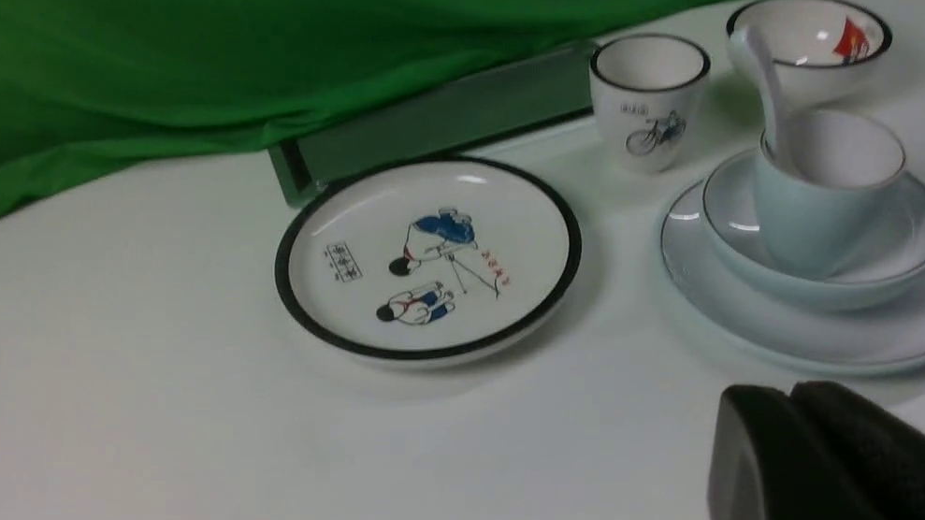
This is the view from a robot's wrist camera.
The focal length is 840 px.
Q: Before I do anything, I need to know how wide the cup at pixel (x=651, y=66) is. Answer in cm. Digits only.
A: 6.9
Q: Determine the distance from the cartoon plate at pixel (x=431, y=252) to the cup at pixel (x=651, y=66). Answer in cm. Digits only.
A: 20.1
